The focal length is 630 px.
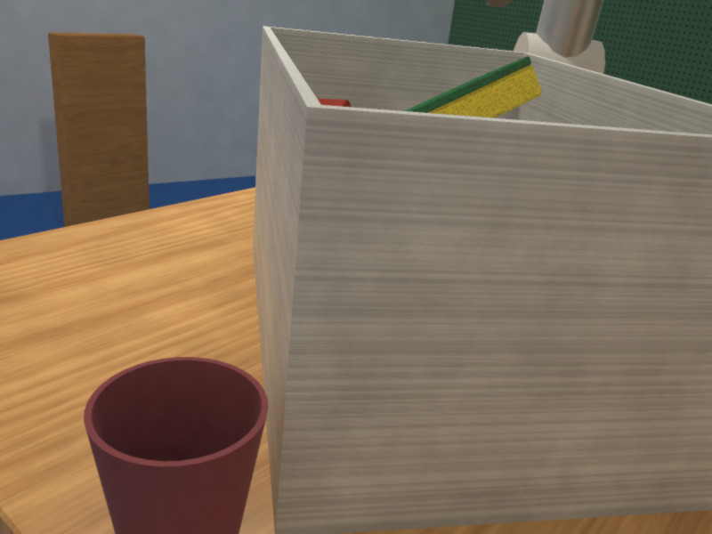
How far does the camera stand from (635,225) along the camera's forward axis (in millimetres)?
286

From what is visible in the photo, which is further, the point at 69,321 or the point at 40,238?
the point at 40,238

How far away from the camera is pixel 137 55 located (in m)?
2.475

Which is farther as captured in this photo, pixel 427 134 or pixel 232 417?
pixel 232 417

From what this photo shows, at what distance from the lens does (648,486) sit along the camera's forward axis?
36.2 centimetres

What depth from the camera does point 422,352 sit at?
0.295 metres

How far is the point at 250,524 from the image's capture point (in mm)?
333

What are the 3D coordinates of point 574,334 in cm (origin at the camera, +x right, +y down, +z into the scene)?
(10.5, 3.2, 30.6)

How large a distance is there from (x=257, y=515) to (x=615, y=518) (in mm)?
204

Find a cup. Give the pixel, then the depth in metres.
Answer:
(176, 429), 0.325 metres

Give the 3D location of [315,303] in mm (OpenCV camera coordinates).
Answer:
(-18, 16, 274)

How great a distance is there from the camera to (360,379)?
29.5cm

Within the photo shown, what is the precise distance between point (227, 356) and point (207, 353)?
1.5 centimetres

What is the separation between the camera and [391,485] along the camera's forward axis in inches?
12.86

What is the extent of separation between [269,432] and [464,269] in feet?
0.576

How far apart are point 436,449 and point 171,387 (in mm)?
137

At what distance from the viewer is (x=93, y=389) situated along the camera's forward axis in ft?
1.387
